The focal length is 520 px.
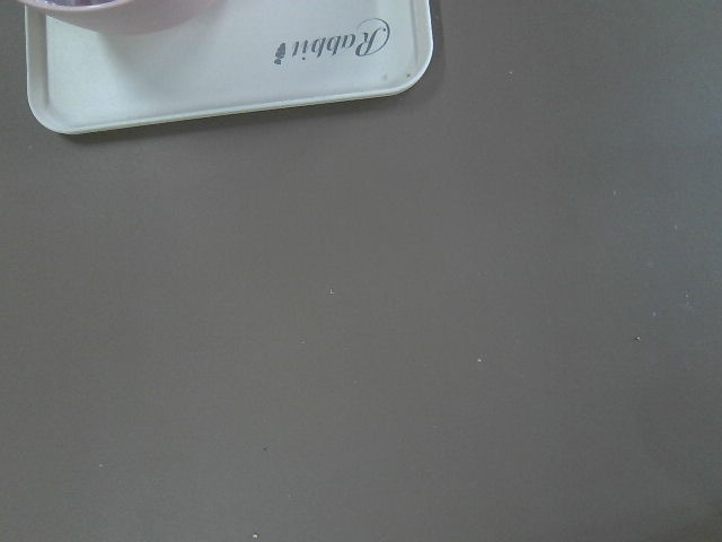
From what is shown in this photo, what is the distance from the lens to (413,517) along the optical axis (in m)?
0.364

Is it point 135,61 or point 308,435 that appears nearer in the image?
point 308,435

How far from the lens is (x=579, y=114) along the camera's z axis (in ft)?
1.218

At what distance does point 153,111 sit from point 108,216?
8.6 cm

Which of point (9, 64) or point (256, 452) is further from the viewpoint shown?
point (9, 64)

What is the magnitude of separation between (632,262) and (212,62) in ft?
1.104

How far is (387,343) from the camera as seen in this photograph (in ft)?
1.224

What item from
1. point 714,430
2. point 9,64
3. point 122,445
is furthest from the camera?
point 9,64

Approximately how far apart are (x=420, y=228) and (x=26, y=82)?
329 millimetres

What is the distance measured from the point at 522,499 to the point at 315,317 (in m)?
0.190

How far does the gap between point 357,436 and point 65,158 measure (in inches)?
12.02

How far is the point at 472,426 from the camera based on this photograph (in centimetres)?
36.4

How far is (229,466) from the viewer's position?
37.7cm

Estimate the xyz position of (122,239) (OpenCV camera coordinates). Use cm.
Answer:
(-18.0, -2.6, 39.6)

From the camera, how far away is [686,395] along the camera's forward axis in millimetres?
353

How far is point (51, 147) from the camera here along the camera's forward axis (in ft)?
1.332

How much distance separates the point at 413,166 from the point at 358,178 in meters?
0.041

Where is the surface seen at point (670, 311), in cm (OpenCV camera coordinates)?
(21.1, 2.5, 35.7)

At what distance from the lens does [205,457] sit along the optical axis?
37.9 centimetres

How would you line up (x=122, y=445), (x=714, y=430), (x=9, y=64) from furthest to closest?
(x=9, y=64)
(x=122, y=445)
(x=714, y=430)

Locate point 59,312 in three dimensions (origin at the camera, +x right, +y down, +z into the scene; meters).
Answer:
(-0.229, 0.029, 0.397)

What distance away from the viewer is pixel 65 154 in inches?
15.92
